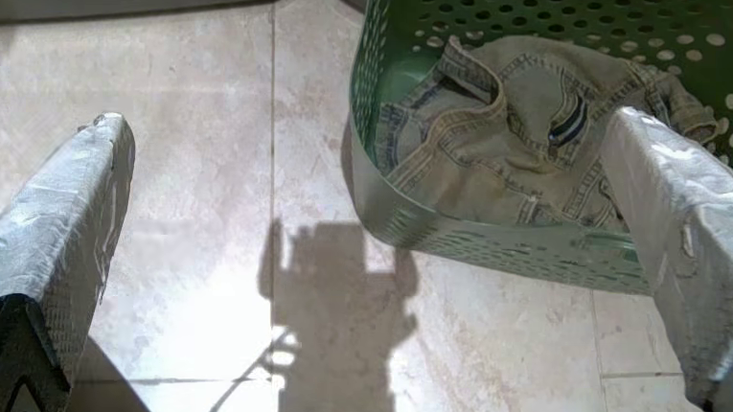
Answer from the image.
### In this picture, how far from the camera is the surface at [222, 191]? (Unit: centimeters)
64.6 centimeters

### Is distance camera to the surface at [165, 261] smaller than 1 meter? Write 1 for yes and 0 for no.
1

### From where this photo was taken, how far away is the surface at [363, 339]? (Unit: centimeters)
63.8 centimeters

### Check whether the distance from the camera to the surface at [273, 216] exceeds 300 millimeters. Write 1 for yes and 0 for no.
1

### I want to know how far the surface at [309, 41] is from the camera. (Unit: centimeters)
69.0 centimeters

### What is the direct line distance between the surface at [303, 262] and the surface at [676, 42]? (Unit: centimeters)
41.2 centimeters

